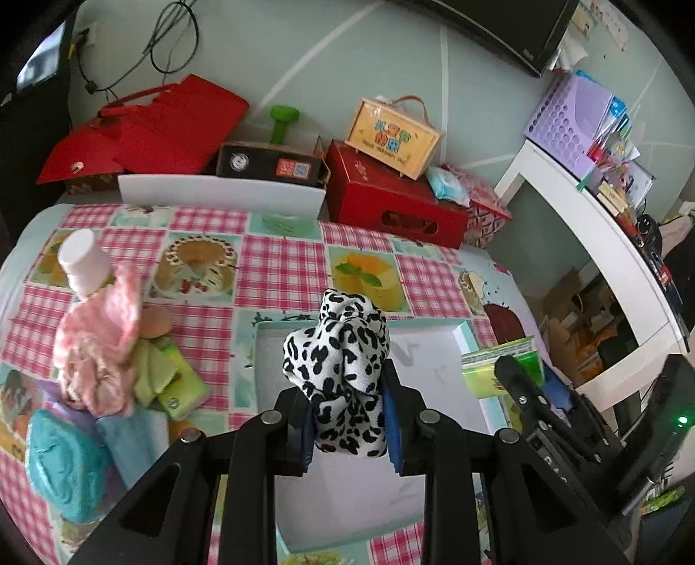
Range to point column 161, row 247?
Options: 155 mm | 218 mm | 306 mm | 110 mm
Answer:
306 mm
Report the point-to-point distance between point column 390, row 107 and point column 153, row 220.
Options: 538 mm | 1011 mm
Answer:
538 mm
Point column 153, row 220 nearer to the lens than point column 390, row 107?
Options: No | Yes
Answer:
Yes
